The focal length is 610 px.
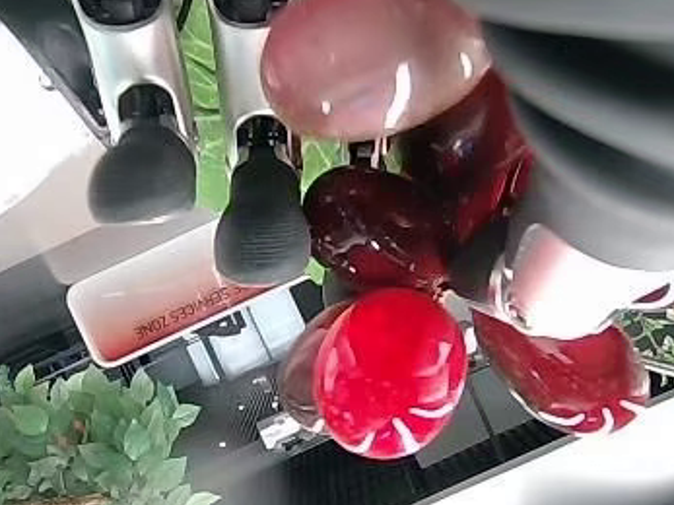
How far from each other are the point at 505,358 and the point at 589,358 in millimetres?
15

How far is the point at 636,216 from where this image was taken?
65mm

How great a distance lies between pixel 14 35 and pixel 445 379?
0.304ft

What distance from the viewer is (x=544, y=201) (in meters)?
0.080

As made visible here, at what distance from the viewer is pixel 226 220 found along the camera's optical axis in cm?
12.0

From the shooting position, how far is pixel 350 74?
0.088 metres

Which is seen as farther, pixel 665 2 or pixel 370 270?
pixel 370 270

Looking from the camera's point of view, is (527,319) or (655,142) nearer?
(655,142)

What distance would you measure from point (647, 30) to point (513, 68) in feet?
0.043

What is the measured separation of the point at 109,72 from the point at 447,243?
68mm

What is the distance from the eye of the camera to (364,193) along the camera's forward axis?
0.389 ft

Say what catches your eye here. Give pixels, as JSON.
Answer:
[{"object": "white label", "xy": [173, 315]}]

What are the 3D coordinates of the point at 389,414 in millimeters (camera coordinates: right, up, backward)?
(10, -30, -108)

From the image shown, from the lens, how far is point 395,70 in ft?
0.283

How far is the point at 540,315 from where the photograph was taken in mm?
92

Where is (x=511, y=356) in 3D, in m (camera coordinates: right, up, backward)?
(0.033, -0.020, -0.115)

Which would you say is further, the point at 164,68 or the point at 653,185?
the point at 164,68

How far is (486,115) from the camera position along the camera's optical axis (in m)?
0.109
